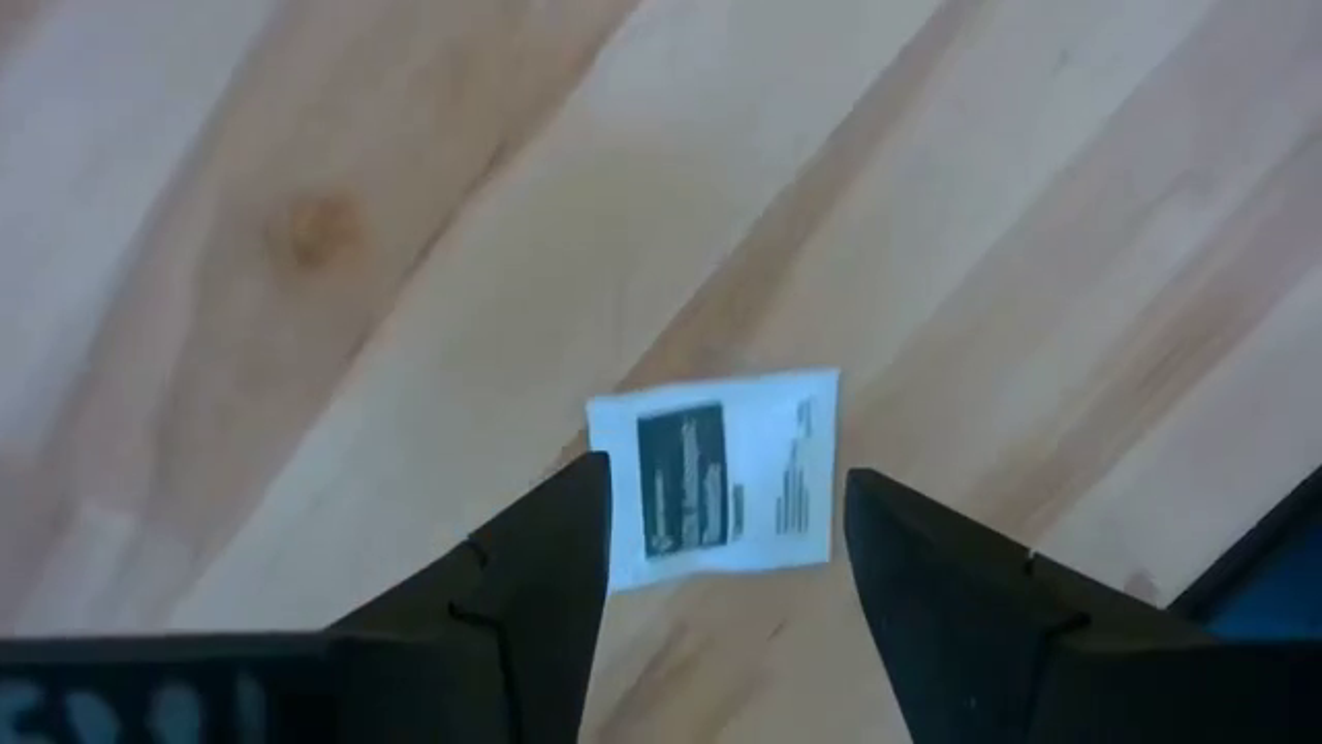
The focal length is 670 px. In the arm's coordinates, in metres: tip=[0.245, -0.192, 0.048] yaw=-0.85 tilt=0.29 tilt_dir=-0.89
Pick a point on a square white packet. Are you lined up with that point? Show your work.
Square white packet: pixel (724, 476)
Where the gripper would land: (659, 401)
Offset right in the image ≈ 0.015 m
Offset up in the image ≈ -0.020 m
Image right, in the arm's axes = (cos(yaw), sin(yaw)) = (cos(-0.85), sin(-0.85)) = (0.660, -0.751)
Image up, in the arm's axes = (-sin(yaw), cos(yaw)) = (0.751, 0.660)
Move = offset right × image right + offset up × image up = 0.015 × (0.660, -0.751) + (-0.020) × (0.751, 0.660) = (-0.005, -0.024) m
Goal = tip + move = (0.245, -0.192) + (-0.005, -0.024) = (0.240, -0.216) m
Distance to move = √((-0.005)² + (-0.024)²) = 0.025 m
Lined up (within 0.02 m)? 0.025 ≥ 0.02, so no
